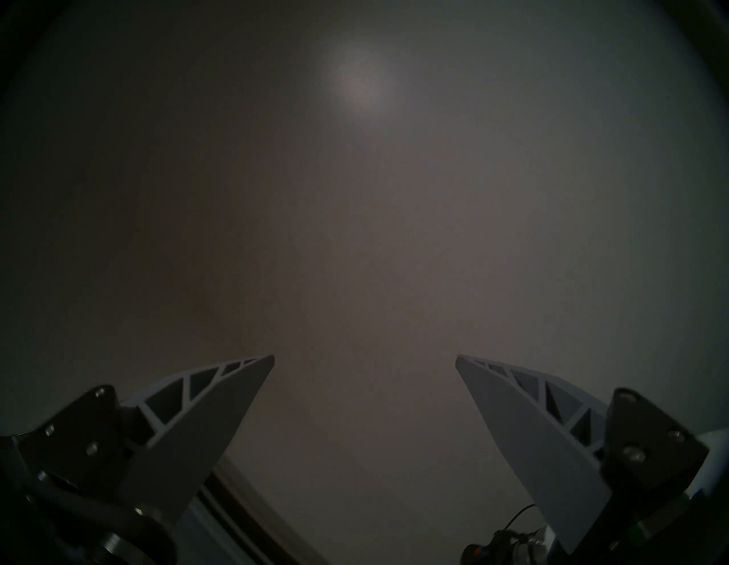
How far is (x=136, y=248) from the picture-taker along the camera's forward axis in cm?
71.8

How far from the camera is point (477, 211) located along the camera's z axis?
45.8 cm

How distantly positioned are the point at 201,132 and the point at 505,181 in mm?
727

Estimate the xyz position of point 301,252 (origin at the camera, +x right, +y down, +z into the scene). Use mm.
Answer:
(-131, -66, 585)

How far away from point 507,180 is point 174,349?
744mm

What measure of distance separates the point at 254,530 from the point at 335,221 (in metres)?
0.550

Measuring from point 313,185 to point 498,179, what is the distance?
0.349 m

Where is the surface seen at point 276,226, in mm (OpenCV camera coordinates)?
(-193, -126, 600)

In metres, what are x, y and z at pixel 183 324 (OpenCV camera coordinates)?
(-0.436, 0.098, 0.631)

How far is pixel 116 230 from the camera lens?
0.717 meters

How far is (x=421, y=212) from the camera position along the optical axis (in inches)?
19.35

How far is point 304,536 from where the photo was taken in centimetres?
41.6

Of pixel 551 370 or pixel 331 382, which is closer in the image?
pixel 551 370

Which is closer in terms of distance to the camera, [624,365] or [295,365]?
[624,365]

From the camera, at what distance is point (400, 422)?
1.810 feet

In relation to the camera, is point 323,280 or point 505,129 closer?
point 505,129

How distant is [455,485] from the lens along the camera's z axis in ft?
1.725

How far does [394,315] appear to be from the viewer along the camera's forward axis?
0.531m

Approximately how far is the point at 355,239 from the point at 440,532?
0.646 meters

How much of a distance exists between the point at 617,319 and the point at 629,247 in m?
0.120

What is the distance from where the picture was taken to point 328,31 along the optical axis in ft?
1.666
